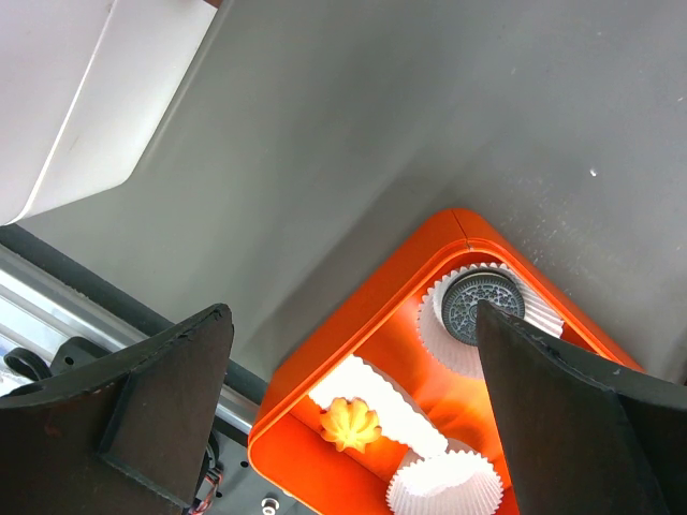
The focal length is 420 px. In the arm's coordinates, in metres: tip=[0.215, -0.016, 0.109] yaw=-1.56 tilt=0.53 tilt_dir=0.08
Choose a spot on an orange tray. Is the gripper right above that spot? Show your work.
Orange tray: pixel (373, 327)
Spot straight below the gripper: (360, 234)
Error right in the picture ~ 0.007 m
Error up in the picture ~ -0.028 m
Picture right, in the arm's axes = (cos(yaw), sin(yaw)) = (cos(-1.56), sin(-1.56)) = (0.011, -1.000)
Picture up, in the arm's axes = (-sin(yaw), cos(yaw)) = (1.000, 0.011)
Move = error right * picture right + error up * picture up = 0.007 * (0.011, -1.000) + (-0.028) * (1.000, 0.011) = (-0.028, -0.007) m
Goal = tip + move = (0.215, -0.016) + (-0.028, -0.007) = (0.187, -0.023) m
Distance to move = sqrt((-0.028)**2 + (-0.007)**2) = 0.029 m
Lined up (within 0.02 m)? 0.029 >= 0.02, so no
